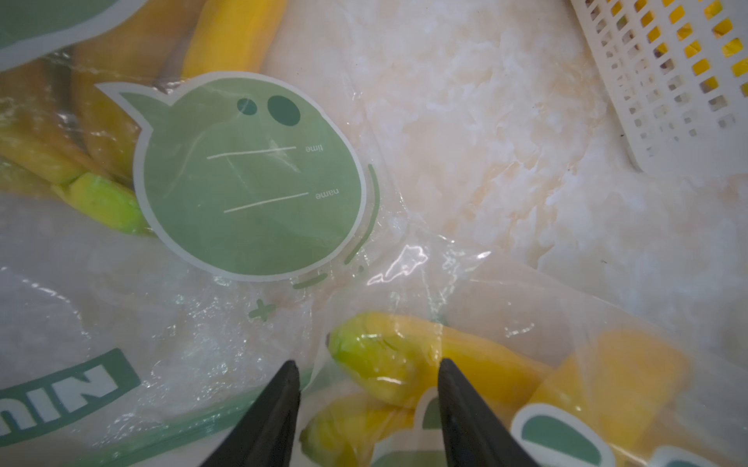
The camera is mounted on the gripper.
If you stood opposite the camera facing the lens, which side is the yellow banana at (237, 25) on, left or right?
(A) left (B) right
B
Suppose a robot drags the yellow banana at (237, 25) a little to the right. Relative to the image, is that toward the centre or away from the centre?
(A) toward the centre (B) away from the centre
A
